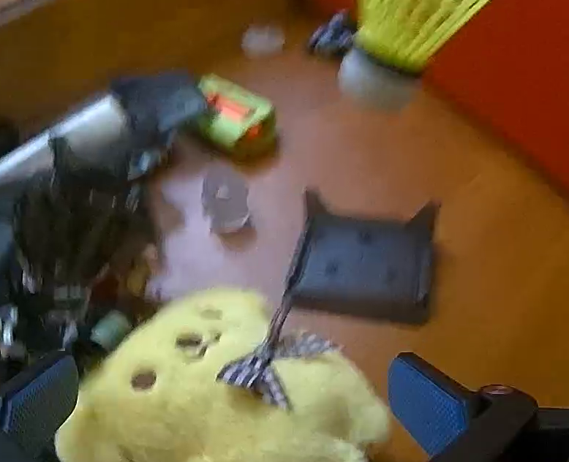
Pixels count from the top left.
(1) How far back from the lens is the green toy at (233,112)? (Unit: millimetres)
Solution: Approximately 309 millimetres.
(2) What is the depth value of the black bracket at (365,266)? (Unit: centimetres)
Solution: Roughly 23.1 centimetres from the viewpoint.
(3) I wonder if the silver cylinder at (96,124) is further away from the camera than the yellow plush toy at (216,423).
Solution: yes
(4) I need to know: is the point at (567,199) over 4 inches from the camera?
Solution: yes
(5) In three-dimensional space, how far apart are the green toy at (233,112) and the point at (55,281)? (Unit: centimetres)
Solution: The distance is about 16.0 centimetres.
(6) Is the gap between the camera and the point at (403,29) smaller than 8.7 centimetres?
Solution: no
